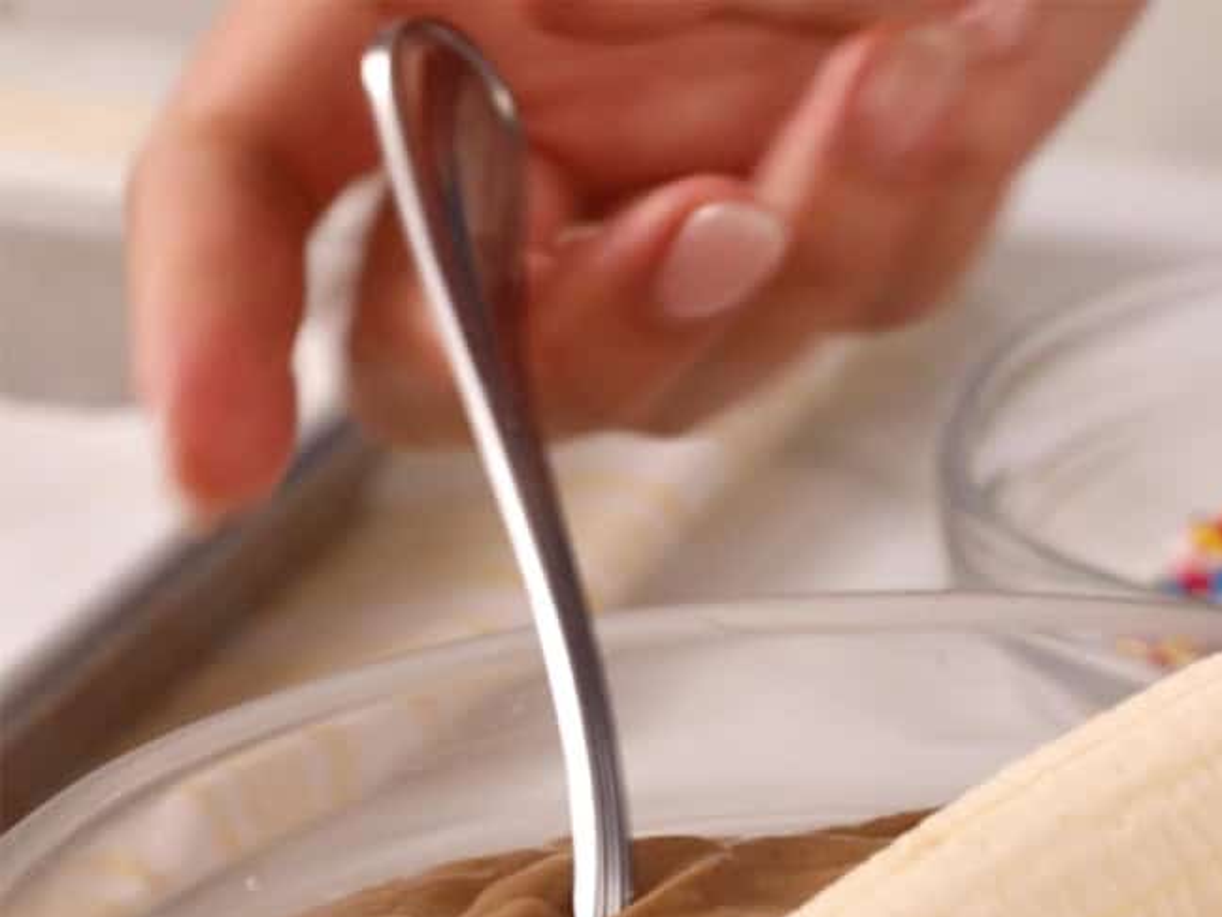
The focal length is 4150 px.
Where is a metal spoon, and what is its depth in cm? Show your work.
Position in the image: (493, 383)
Edges: (415, 19), (617, 908)
Size in the image = √((617 − 415)² + (908 − 19)²) = 912 px
Physical size ≈ 11.0 cm
Distance from the camera = focal length × physical size / size in the image = 4150 × 11.0 / 912 = 50.1 cm
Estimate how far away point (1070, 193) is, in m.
0.732
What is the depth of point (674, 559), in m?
0.599
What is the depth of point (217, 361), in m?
0.544
